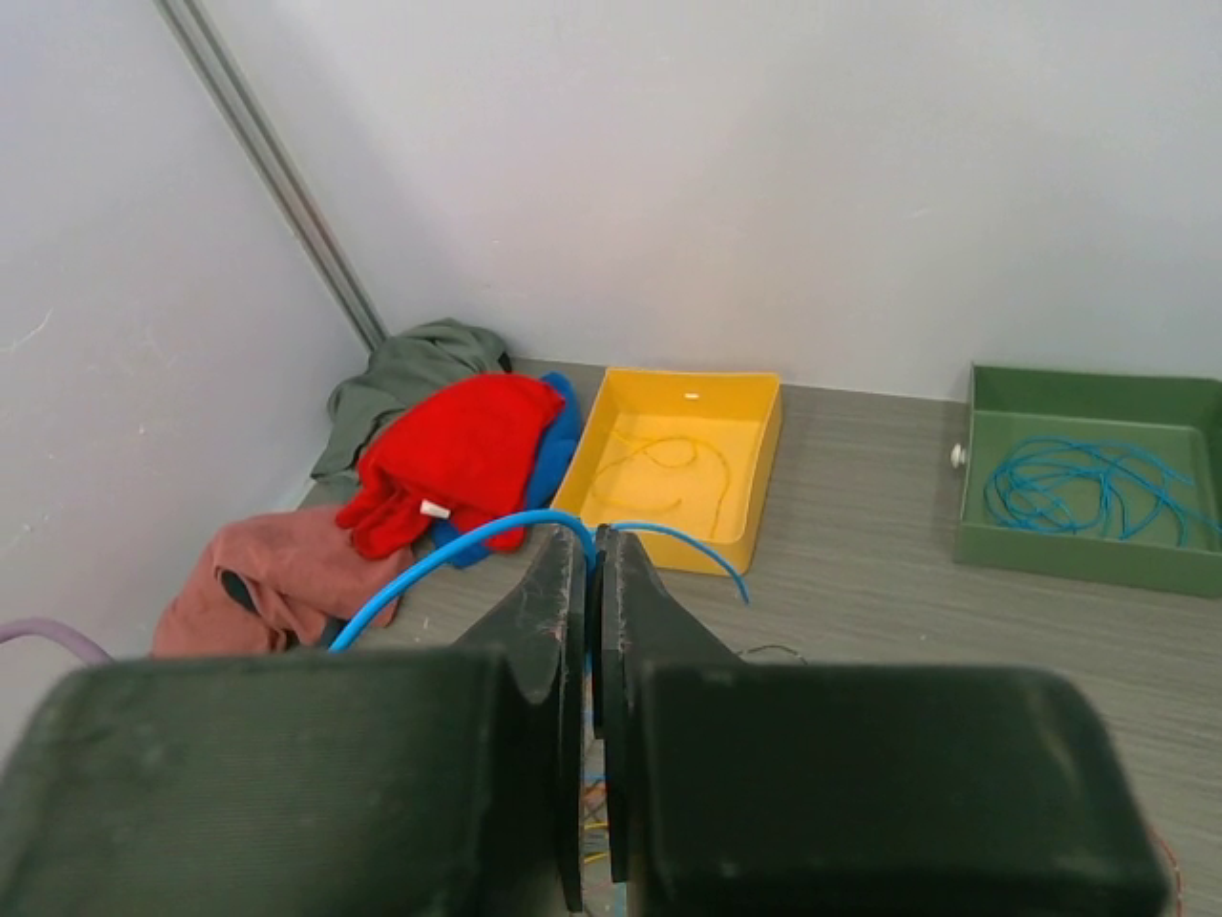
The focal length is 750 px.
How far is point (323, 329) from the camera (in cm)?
94.2
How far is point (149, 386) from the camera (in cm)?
75.3
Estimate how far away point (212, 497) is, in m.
0.835
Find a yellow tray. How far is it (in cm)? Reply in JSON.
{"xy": [676, 449], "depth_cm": 78.2}
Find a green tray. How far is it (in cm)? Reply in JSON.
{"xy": [1165, 415], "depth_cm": 65.5}
